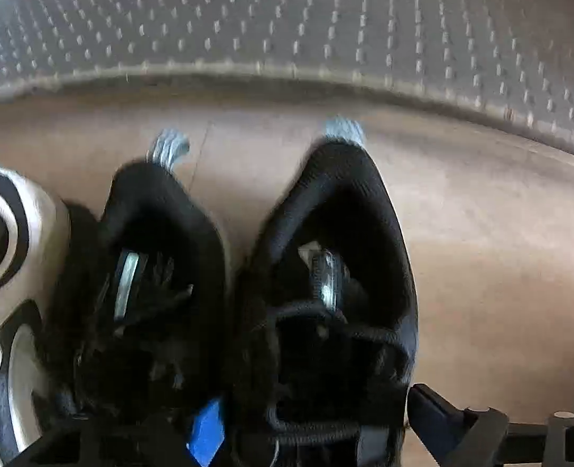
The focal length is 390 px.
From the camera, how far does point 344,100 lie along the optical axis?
250 millimetres

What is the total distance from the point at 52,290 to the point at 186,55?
0.503 ft

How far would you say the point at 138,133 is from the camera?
0.254 metres

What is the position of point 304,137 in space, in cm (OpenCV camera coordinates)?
(1.0, -6.1, 24.2)

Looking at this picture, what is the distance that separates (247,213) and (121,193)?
0.093 m

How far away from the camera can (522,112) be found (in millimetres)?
206

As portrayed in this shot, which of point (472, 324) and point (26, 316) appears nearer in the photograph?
point (26, 316)

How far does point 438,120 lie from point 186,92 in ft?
0.572

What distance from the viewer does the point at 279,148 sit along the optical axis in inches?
9.48

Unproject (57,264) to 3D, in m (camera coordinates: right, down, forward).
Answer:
(-0.110, 0.010, 0.164)

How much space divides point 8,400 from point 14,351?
2.4 cm

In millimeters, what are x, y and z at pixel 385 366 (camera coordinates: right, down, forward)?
(31, 41, 115)

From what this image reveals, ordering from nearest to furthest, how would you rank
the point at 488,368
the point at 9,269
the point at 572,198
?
the point at 9,269
the point at 488,368
the point at 572,198

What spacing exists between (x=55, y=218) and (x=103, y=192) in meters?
0.077

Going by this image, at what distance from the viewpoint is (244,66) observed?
223mm

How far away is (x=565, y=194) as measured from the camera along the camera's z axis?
227mm

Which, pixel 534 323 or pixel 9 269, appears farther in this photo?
pixel 534 323

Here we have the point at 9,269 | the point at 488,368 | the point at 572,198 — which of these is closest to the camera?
the point at 9,269

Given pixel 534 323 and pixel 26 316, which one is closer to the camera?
pixel 26 316

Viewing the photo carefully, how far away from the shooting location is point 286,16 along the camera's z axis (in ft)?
0.730

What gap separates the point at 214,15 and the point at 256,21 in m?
0.030

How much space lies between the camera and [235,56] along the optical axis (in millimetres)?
216

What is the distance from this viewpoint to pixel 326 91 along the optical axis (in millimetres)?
247
